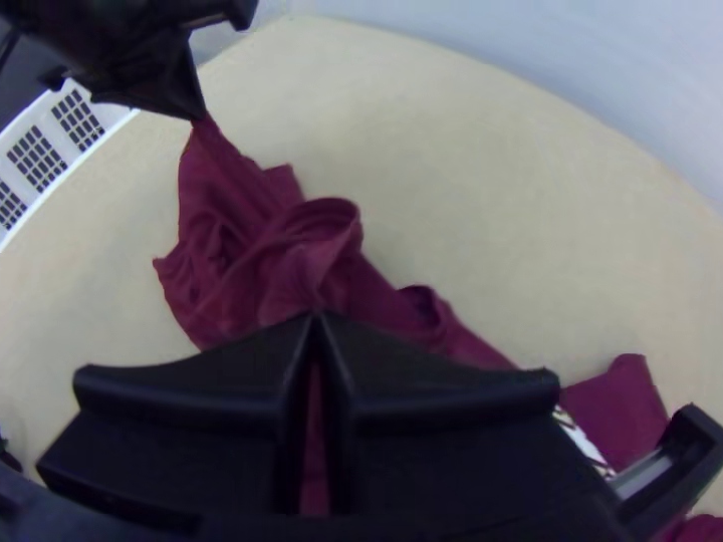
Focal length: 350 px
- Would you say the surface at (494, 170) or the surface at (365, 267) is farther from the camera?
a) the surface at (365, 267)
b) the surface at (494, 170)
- b
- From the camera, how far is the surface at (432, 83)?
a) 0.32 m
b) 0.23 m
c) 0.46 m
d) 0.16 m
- a
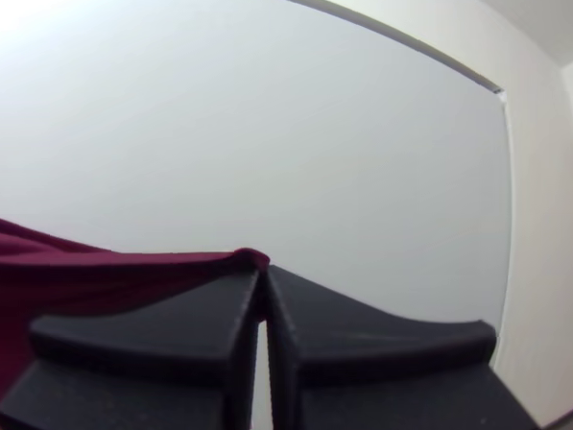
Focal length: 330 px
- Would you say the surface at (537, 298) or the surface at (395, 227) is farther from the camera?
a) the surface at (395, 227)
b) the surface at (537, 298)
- b
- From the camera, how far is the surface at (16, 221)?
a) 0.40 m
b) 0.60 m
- a
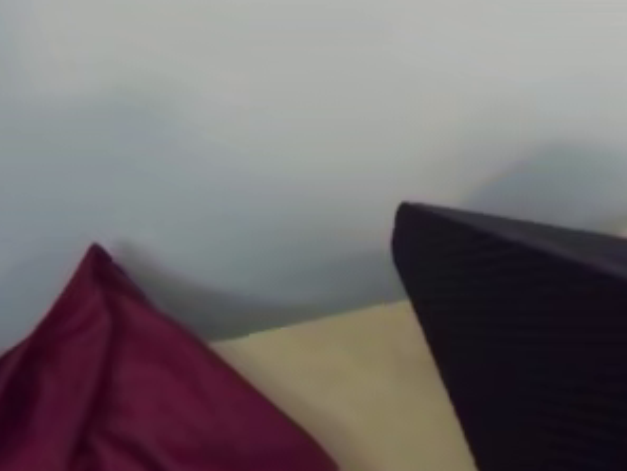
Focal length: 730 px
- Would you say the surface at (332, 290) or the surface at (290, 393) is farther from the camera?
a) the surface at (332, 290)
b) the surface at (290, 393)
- a
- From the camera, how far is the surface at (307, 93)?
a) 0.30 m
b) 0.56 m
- a
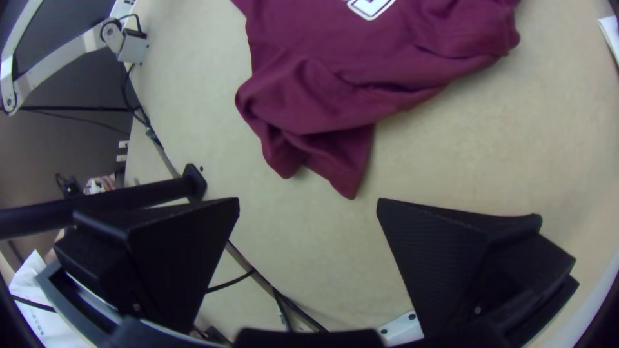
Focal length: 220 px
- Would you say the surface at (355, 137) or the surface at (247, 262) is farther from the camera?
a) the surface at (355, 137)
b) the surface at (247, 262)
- b
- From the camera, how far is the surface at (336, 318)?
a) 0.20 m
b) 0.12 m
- a
